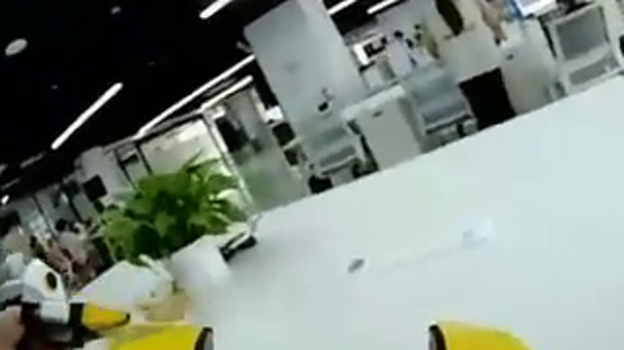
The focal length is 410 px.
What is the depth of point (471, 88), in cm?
271.9
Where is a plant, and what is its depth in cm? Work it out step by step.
Location: (175, 209)
Opposite edges: (151, 175), (182, 247)
Size in pixels = √((182 - 151)² + (247 - 175)²) = 78 px
Actual size ≈ 18.2 cm
Distance from the camera = focal length · actual size / size in pixels = 410 · 18.2 / 78 = 95.7 cm
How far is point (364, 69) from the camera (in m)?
5.957
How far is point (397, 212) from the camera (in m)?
0.878
